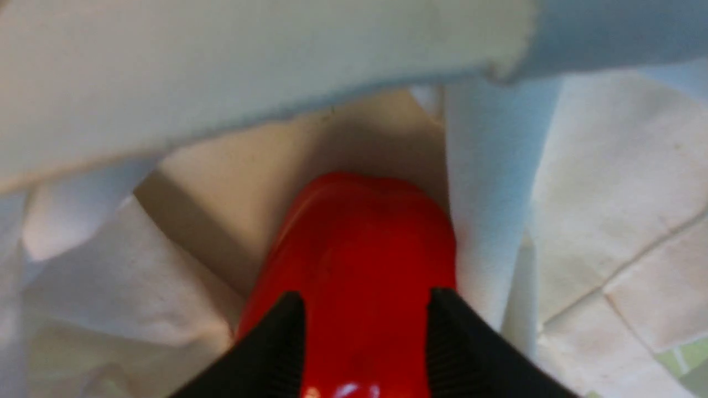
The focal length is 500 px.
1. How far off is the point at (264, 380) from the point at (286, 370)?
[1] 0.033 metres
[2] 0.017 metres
[2]
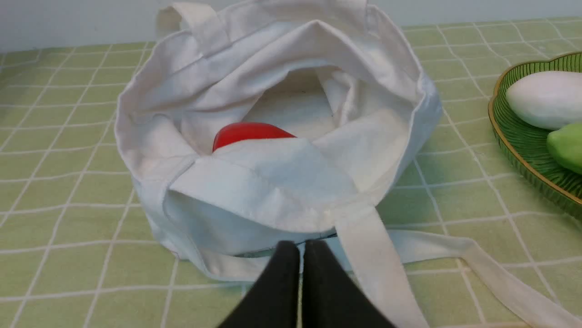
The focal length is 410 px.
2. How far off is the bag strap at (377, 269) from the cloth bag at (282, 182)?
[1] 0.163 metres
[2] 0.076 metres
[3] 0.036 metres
[2]
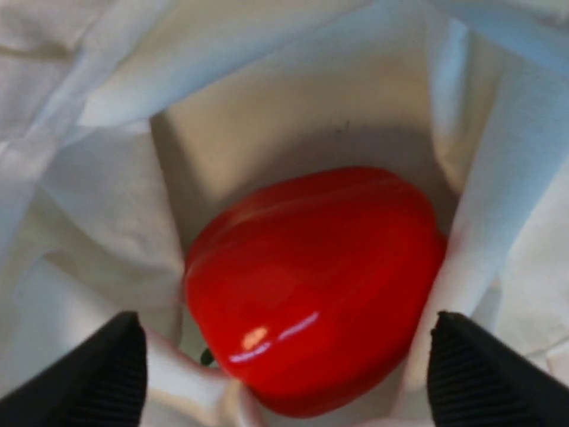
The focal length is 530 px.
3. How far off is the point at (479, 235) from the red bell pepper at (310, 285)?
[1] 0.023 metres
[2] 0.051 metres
[2]
